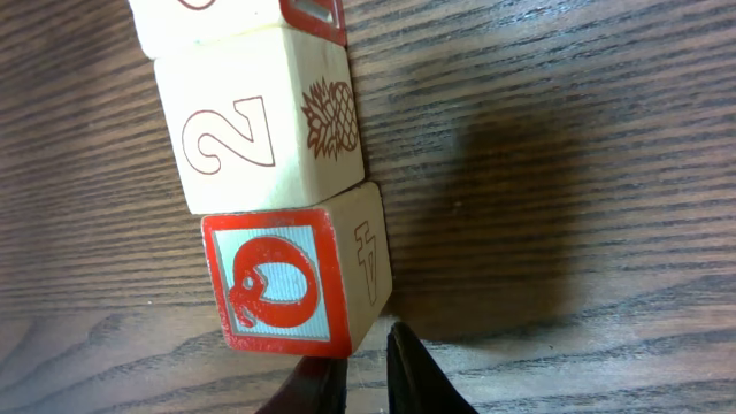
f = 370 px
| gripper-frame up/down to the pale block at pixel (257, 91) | Up: 0.06 m. |
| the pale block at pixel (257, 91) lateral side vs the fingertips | Left. |
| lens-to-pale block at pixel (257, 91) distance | 0.06 m. |
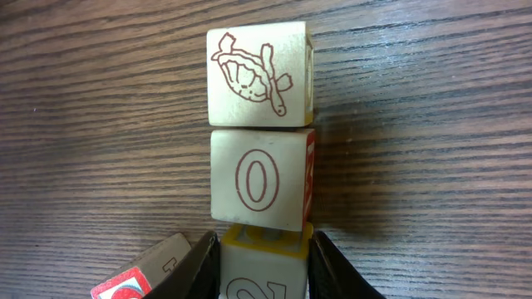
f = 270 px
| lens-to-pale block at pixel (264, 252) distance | 0.09 m. |
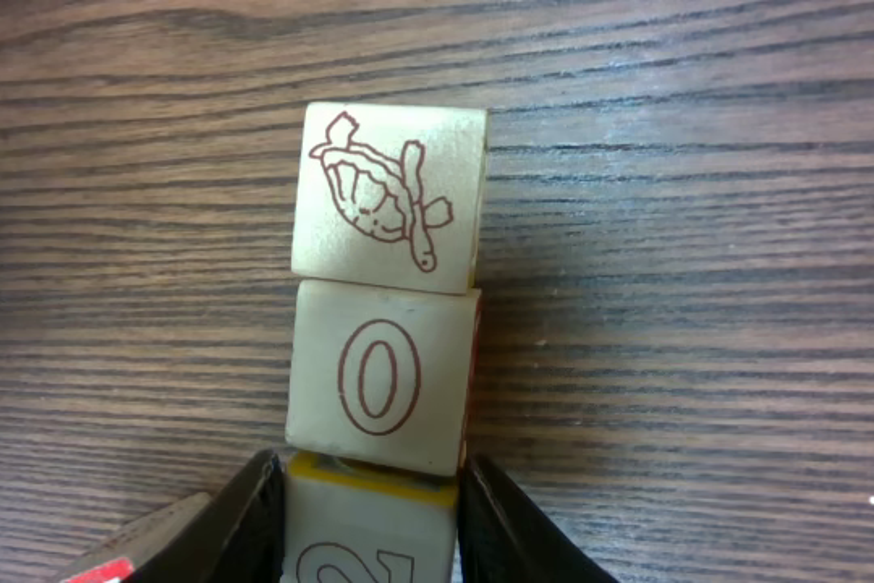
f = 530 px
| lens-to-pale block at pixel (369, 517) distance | 0.09 m. |
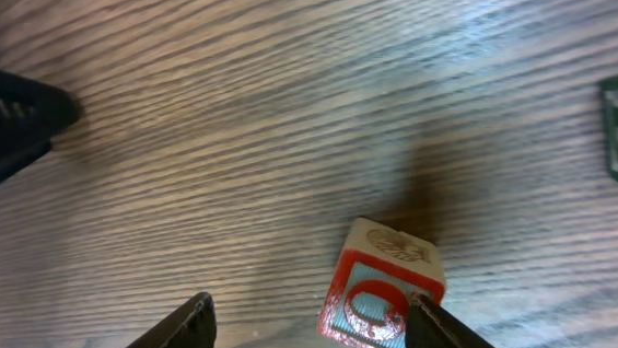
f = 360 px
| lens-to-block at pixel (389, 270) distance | 0.10 m. |
